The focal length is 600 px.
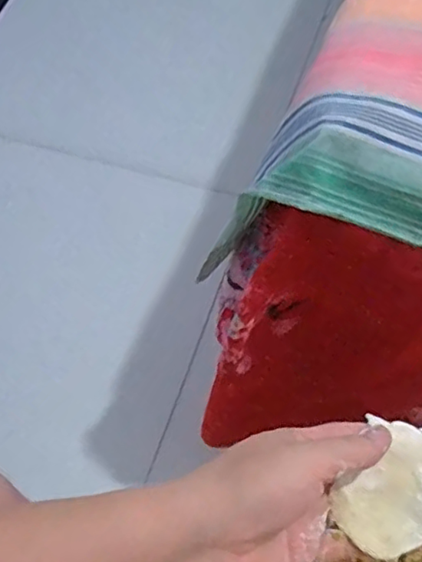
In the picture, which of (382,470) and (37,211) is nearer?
(382,470)

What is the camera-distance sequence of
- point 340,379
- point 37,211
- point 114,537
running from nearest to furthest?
1. point 114,537
2. point 340,379
3. point 37,211

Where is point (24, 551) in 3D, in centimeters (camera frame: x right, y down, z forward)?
(-7.6, 11.0, 23.4)

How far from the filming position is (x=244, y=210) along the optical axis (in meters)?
0.470

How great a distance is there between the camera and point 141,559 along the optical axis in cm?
23.7

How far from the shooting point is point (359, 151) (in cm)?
40.5

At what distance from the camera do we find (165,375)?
83.8 cm

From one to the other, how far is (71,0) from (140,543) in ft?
4.244

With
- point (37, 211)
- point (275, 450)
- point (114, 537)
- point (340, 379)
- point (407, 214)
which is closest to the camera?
point (114, 537)

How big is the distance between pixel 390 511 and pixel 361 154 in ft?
0.745

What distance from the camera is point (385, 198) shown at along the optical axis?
0.405 m

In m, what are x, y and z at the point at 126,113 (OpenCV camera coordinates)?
(-0.187, -0.367, 1.401)

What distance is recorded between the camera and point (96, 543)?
23.9 cm

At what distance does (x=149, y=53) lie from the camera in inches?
54.87

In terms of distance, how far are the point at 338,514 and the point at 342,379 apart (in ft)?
0.871

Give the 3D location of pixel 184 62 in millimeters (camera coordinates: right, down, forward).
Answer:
(-57, -470, 1389)

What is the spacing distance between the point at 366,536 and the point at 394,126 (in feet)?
0.840

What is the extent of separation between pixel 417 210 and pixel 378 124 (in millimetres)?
61

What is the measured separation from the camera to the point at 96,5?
1348 millimetres

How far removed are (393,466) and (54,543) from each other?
0.175 m

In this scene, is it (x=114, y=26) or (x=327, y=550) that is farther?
(x=114, y=26)

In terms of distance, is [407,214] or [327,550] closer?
[327,550]

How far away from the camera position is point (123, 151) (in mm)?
1439
